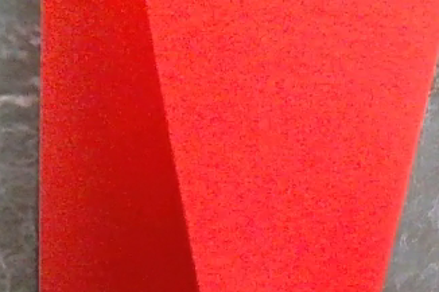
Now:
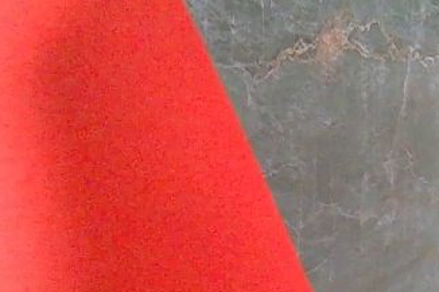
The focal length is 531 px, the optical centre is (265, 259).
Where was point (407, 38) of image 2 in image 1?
out of view
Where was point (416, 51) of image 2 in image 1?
out of view
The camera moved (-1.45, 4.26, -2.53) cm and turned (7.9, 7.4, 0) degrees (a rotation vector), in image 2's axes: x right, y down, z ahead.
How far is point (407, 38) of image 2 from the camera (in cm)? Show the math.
Match in image 1: out of view, so can't triangulate
Depth ≈ 18.7 cm
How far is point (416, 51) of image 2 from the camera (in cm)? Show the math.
Match in image 1: out of view, so can't triangulate
Depth ≈ 19.7 cm
